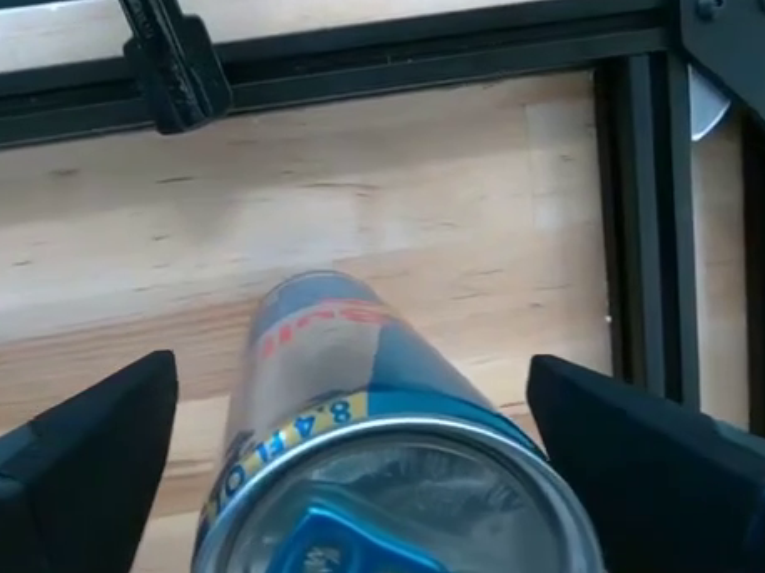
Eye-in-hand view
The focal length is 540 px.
<question>What tool-frame translation puts the tip on the black frame rail at (742, 29)? Tell me briefly.</question>
<answer>Shift 0.123 meters right, 0.070 meters up and 0.090 meters forward.</answer>
<question>distance gripper fingertips→the can? Tell me briefly.</question>
<answer>Estimated at 0.041 meters.</answer>
